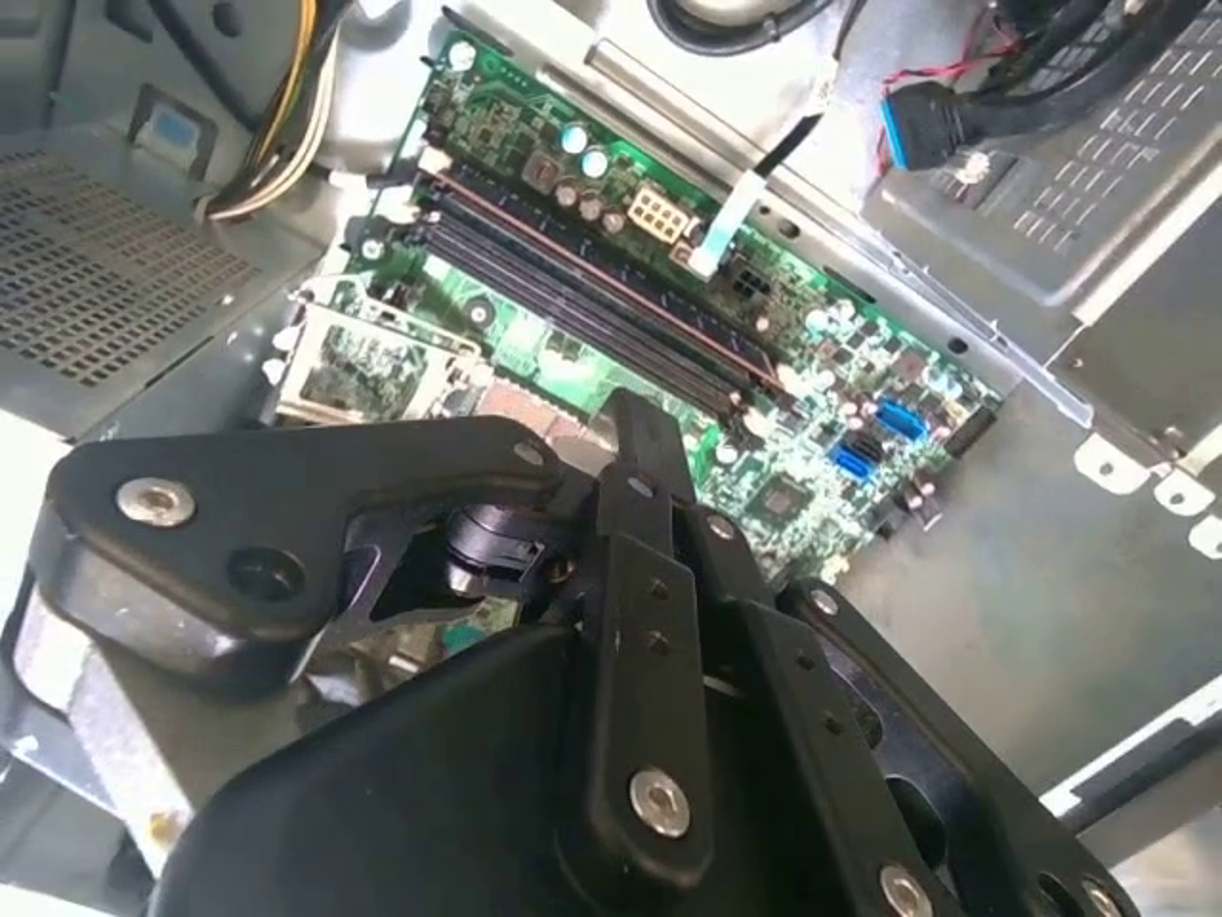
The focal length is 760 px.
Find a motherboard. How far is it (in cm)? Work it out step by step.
Location: (531, 285)
Endpoints: (379, 216), (936, 481)
Span in pixels = √((936 − 379)² + (481 − 216)²) = 617 px
Real span ≈ 23.9 cm
Depth = focal length × real span / span in pixels = 760 × 23.9 / 617 = 29.4 cm
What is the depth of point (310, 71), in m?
0.243
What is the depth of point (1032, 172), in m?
0.187
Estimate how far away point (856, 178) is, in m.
0.271
